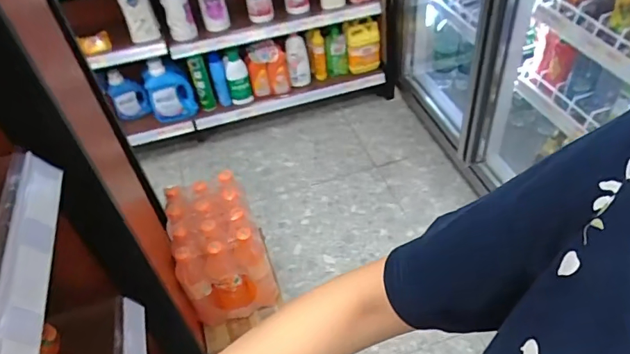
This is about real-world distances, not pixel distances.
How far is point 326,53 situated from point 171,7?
0.785 metres

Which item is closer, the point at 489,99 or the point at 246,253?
the point at 246,253

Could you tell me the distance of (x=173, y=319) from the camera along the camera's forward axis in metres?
0.954

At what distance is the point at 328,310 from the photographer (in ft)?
1.272

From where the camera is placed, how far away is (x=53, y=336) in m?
0.684

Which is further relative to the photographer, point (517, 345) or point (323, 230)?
point (323, 230)

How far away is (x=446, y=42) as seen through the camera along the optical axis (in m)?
2.312

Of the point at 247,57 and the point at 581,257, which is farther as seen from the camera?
the point at 247,57

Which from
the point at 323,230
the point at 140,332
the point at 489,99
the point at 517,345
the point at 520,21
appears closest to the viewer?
the point at 517,345

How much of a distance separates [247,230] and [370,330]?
61.6 cm

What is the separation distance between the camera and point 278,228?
201.9 centimetres

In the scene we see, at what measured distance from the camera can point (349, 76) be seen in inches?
101.05

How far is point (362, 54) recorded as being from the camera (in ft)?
7.992

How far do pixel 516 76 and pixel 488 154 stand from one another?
33.9 cm

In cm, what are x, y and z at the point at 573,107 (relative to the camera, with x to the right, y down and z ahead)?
(79.6, -21.5, 141.0)

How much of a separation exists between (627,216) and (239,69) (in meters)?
2.125

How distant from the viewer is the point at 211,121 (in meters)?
2.346

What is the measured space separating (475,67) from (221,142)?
4.248ft

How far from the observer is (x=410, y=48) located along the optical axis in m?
2.375

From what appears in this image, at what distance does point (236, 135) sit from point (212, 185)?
1.371 metres

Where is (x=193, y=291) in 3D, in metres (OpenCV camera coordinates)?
(-0.259, 0.246, 1.007)

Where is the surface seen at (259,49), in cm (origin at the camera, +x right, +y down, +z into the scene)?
(-25.3, -58.4, 217.7)

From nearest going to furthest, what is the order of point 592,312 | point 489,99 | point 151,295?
point 592,312
point 151,295
point 489,99
